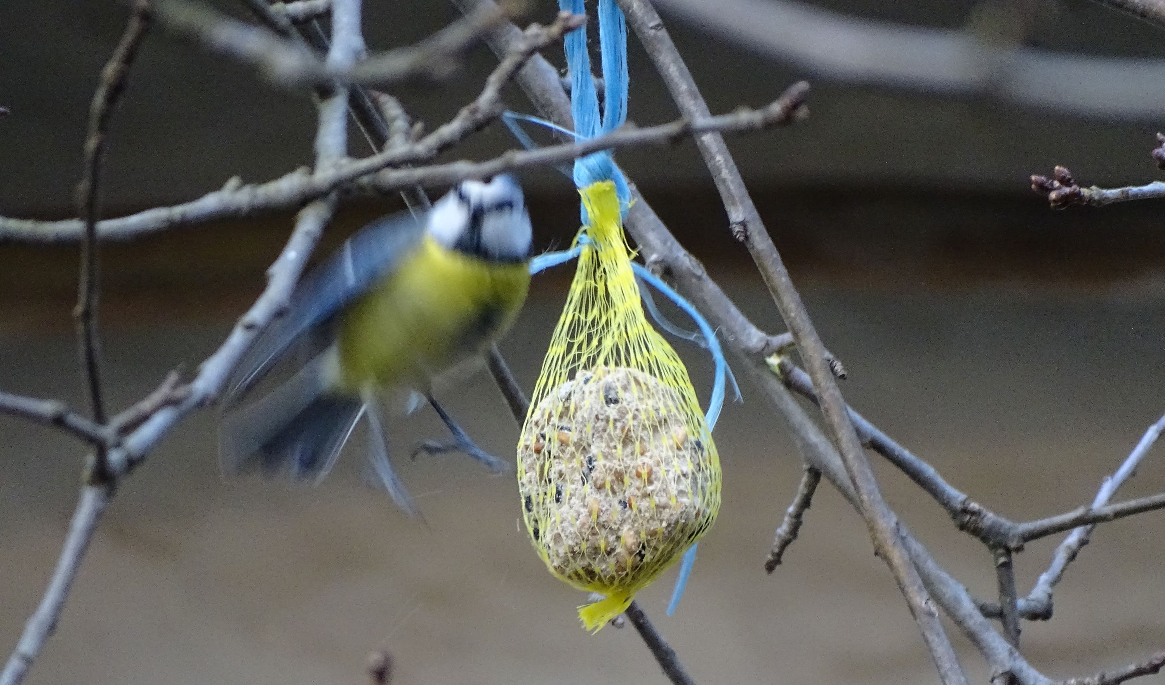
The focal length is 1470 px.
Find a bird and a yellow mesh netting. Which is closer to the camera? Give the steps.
Bird: at (382, 336), depth ~ 46.8 cm
Yellow mesh netting: at (612, 433), depth ~ 41.0 cm
Comparison: 41.0 < 46.8
Closer: yellow mesh netting
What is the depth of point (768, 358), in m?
0.397
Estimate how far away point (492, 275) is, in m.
0.460
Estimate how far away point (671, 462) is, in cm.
40.5
